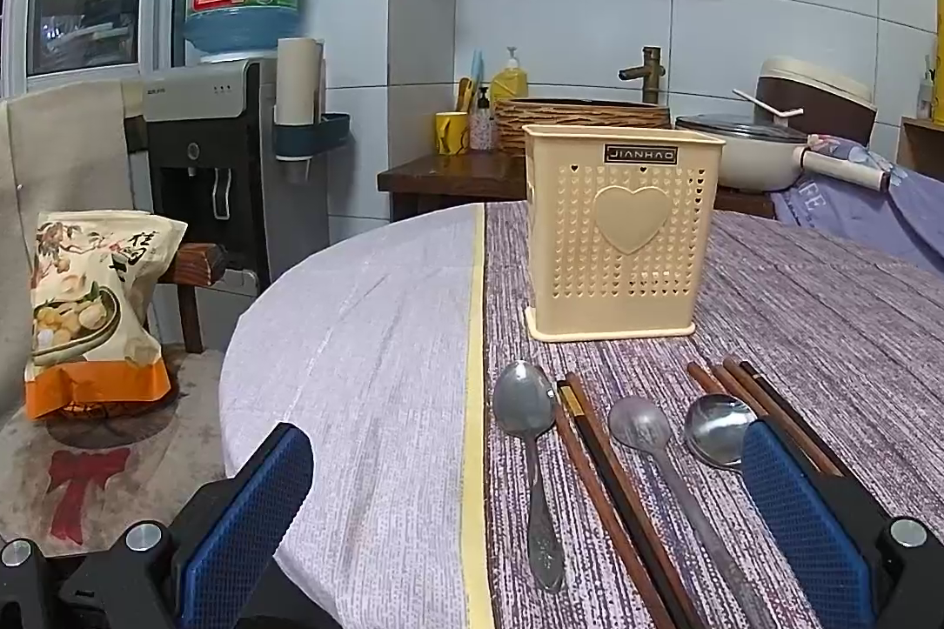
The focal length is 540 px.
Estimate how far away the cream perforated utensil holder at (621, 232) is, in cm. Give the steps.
Actual span ≈ 13.3 cm
Edges: (530, 233), (707, 233)
Span in pixels = 707 - 530 = 177 px
Depth = focal length · actual span / span in pixels = 540 · 13.3 / 177 = 40.6 cm
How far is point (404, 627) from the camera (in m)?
0.17
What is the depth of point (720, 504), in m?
0.24
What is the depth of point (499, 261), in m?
0.56
